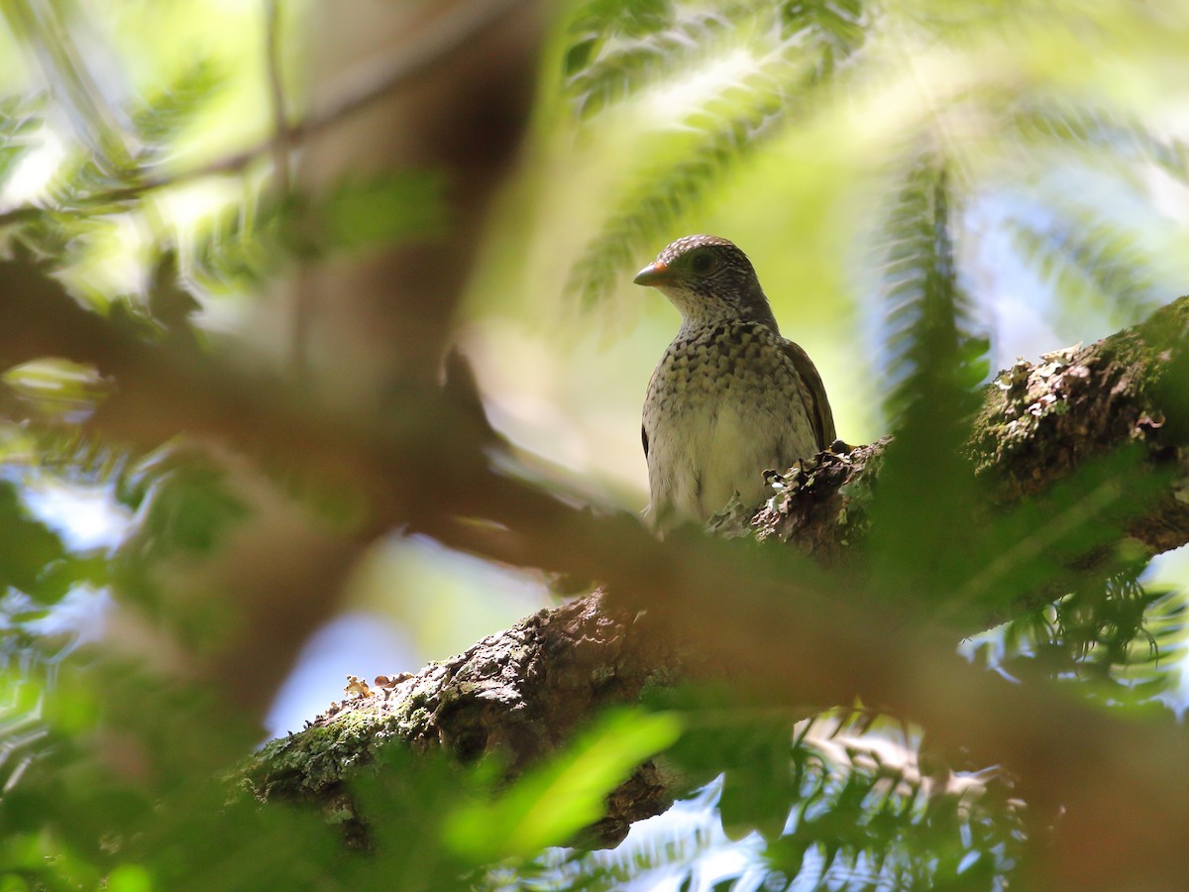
Prompt: Checking: how far is the bird located at [723, 388] from my camera right now? Answer in inches.
Response: 22.1 in

Prompt: The bird located at [723, 388] — how wide is it in reality? Answer in inches.
Response: 2.3 in

